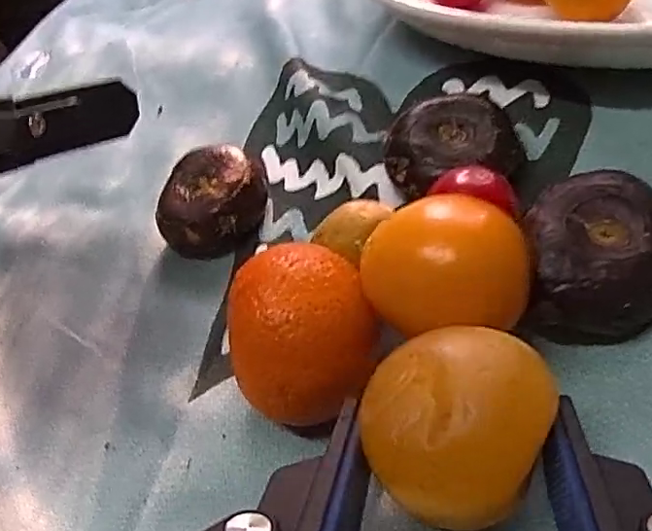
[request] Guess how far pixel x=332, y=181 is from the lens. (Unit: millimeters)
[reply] 212 millimeters
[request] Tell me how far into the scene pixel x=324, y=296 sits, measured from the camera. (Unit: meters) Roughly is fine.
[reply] 0.13 meters
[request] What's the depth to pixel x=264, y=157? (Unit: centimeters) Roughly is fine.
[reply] 24 centimeters
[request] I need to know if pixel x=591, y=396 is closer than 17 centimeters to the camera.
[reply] yes
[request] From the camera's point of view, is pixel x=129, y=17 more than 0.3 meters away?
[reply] yes
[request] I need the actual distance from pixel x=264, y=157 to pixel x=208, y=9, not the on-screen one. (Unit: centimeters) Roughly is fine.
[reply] 18 centimeters
